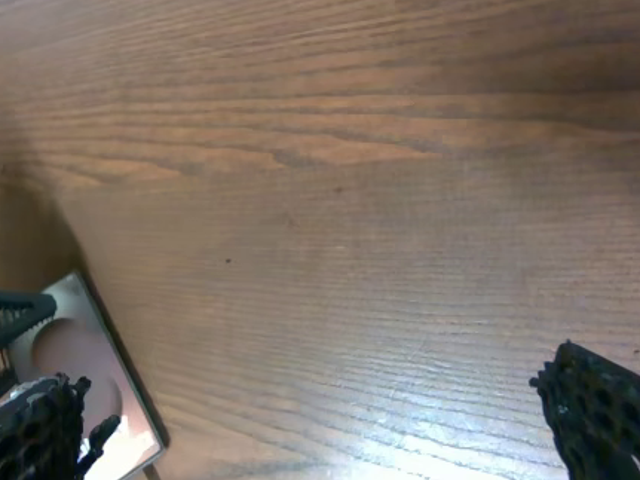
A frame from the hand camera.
Find the distance between point (361, 409) and the camera.
A) 397 mm
B) 280 mm
B
What's the camera's distance to point (346, 14)?
A) 611 mm
B) 307 mm
B
At what distance from the camera does point (52, 165) appear?
A) 415 mm
B) 190 mm
A
depth of point (235, 121)
A) 335 mm
B) 556 mm
C) 202 mm
A
Say the depth of point (624, 67).
A) 124 mm
B) 241 mm
C) 33 mm
D) 64 mm
B
